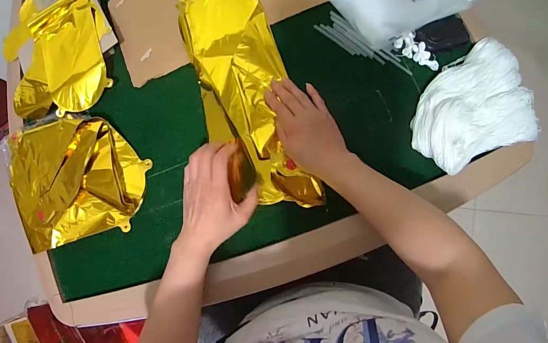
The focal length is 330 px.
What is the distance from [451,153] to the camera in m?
0.40

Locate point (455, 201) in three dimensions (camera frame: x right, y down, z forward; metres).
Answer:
(0.292, 0.047, 0.461)

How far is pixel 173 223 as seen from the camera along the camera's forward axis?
47.2 cm

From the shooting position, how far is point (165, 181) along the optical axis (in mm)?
475

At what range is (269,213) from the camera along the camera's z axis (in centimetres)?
46.7

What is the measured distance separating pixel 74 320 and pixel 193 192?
1.161 ft

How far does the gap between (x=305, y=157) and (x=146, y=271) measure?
0.989 ft

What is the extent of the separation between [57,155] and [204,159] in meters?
0.29

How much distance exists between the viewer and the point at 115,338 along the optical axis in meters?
0.69

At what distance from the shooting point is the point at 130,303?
17.90 inches

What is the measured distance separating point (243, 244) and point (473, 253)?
31.0 cm

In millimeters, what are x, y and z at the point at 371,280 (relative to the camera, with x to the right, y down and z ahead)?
(736, 799, 2247)

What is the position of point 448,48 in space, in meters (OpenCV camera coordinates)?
(0.303, -0.207, 0.472)

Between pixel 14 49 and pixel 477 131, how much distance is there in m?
0.94

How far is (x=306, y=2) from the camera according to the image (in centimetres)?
49.5

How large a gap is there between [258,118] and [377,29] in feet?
0.81

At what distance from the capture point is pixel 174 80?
1.626 ft

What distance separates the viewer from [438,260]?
0.971 ft
